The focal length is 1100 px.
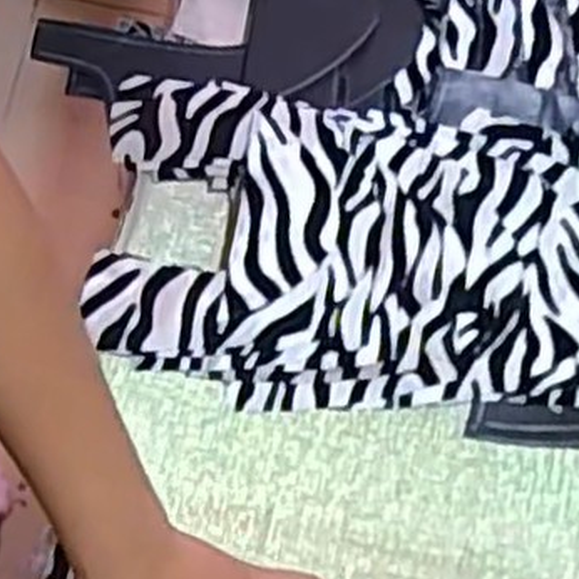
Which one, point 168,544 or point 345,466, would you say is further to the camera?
point 345,466

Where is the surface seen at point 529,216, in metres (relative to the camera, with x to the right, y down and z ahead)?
(0.127, -0.040, 0.610)

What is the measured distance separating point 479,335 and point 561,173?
0.331 ft

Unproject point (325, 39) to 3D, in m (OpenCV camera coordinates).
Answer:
(0.021, -0.143, 0.624)

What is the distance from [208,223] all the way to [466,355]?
0.150 meters

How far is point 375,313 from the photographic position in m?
0.583

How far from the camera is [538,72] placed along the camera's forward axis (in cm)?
64.6

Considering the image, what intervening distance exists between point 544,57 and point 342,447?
0.838 ft

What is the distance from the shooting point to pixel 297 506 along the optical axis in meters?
0.570

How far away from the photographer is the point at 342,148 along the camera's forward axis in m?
0.594

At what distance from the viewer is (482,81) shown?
2.062 ft

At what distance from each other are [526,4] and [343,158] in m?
0.162

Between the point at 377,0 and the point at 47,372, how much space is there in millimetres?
341

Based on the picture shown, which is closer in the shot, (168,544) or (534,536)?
(168,544)

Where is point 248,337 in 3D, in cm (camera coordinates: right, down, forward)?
(-2.2, 2.4, 57.0)

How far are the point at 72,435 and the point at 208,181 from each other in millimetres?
218

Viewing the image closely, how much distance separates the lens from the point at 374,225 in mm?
589

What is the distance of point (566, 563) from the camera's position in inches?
23.29

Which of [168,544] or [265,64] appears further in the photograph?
[265,64]

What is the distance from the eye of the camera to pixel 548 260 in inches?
23.89

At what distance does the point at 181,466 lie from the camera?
568mm
